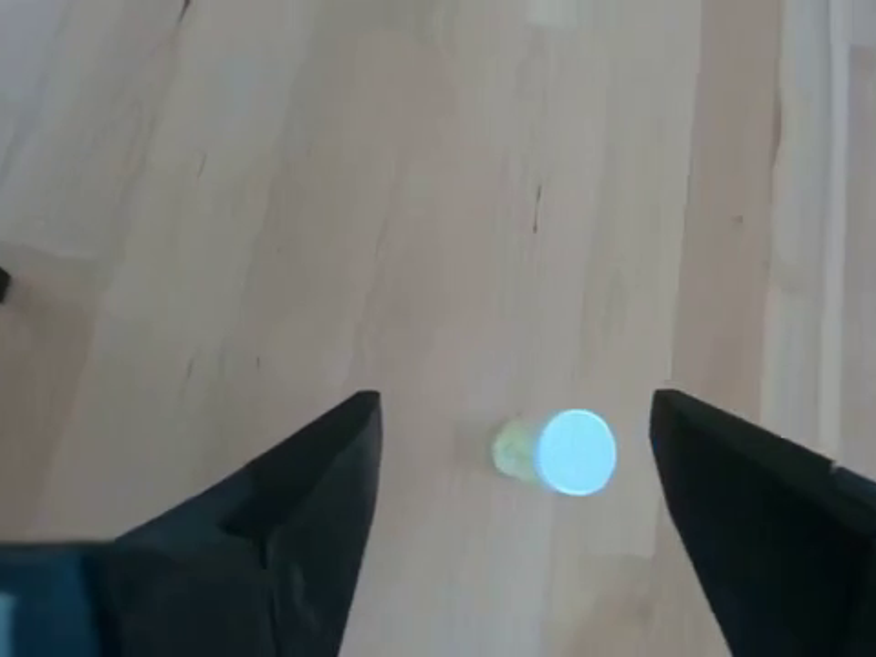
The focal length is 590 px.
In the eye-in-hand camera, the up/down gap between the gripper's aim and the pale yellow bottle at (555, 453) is 1.8 inches down.
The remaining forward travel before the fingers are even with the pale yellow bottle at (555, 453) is 2.4 inches.
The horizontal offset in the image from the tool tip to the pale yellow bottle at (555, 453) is 0.8 inches to the right.
